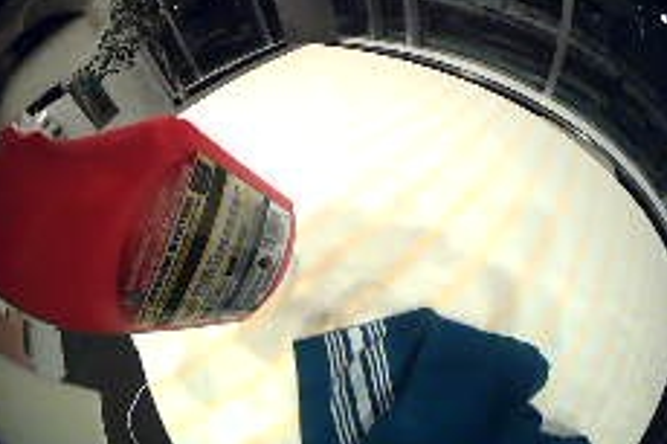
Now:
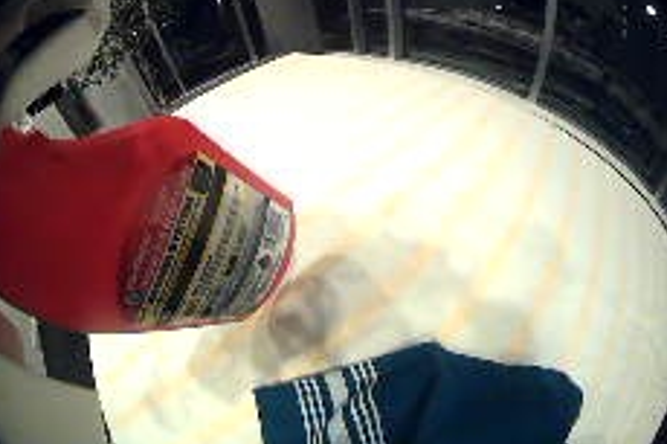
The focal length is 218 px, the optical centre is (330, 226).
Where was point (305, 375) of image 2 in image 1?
[332, 330]
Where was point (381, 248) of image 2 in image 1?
[393, 233]
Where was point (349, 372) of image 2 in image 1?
[365, 328]
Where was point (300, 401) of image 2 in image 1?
[327, 350]
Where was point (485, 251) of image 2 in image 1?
[478, 239]
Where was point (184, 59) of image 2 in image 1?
[200, 44]
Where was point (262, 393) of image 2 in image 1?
[299, 345]
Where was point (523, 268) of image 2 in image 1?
[510, 256]
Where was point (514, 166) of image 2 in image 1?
[515, 166]
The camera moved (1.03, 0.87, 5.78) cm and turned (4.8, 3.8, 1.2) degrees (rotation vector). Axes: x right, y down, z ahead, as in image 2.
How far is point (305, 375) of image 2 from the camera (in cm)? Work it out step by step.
Same point in image 1: (332, 330)
Lens distortion: too large to triangulate
Estimated depth ~ 16.1 cm
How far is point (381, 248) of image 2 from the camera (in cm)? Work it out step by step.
Same point in image 1: (393, 233)
Lens distortion: small
Corrected for the turn = (393, 233) rotated by (-4.8, -3.8, -1.2) degrees = (378, 250)
Parallax in x = 378 - 381 = -3 px, too small to triangulate
Estimated depth ~ 22.7 cm
